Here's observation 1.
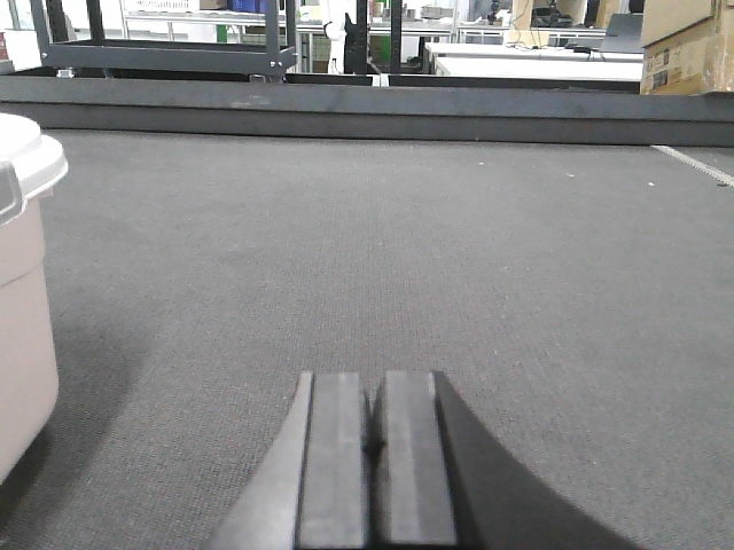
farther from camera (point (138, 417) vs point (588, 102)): point (588, 102)
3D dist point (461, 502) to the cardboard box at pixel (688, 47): 1.093 metres
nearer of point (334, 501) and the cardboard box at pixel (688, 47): point (334, 501)
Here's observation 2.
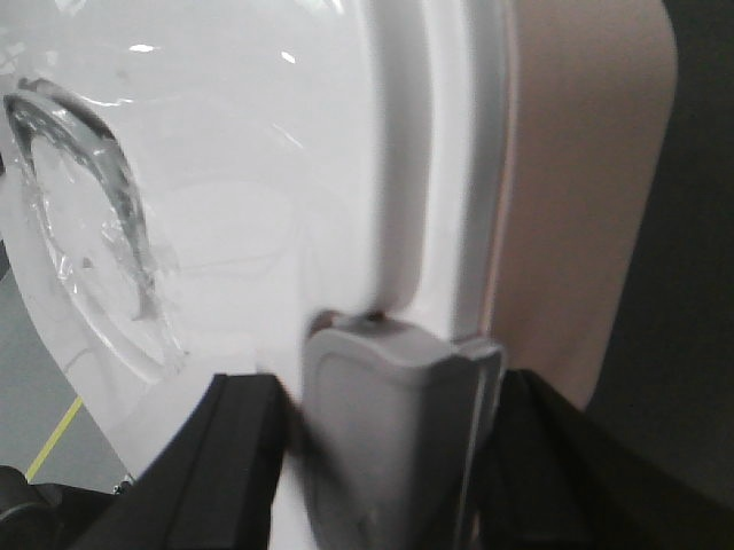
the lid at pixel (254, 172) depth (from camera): 0.108 metres
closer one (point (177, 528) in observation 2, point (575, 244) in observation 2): point (177, 528) in observation 2
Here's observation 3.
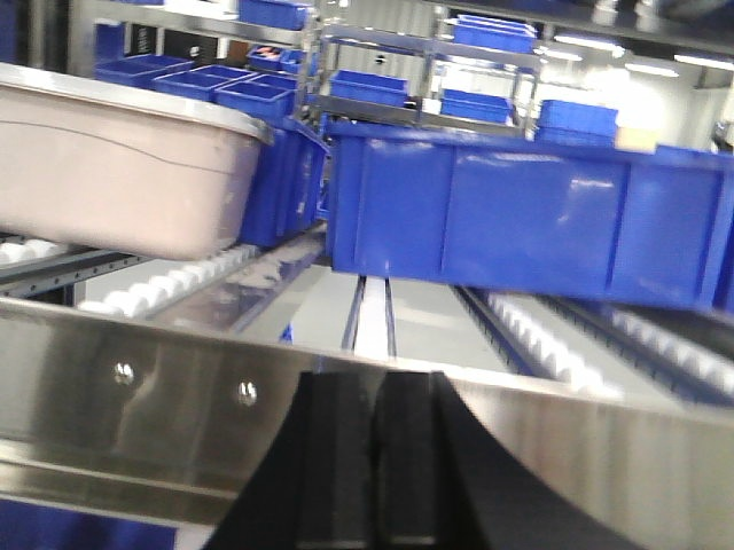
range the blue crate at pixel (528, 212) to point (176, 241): 0.364 metres
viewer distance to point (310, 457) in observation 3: 0.085 metres
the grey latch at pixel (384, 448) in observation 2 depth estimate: 0.092 metres
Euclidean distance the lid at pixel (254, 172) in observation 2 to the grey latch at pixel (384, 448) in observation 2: 0.055 metres
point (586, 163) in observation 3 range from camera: 0.598 metres
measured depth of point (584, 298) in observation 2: 0.116 metres
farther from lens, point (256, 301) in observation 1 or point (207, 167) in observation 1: point (207, 167) in observation 1
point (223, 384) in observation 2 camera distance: 0.107 metres
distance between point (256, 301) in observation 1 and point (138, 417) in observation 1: 0.137 metres
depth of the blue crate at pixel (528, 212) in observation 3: 0.615 metres
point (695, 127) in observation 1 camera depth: 0.895 metres
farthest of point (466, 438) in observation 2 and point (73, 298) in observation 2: point (73, 298) in observation 2
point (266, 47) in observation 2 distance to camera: 0.094 metres
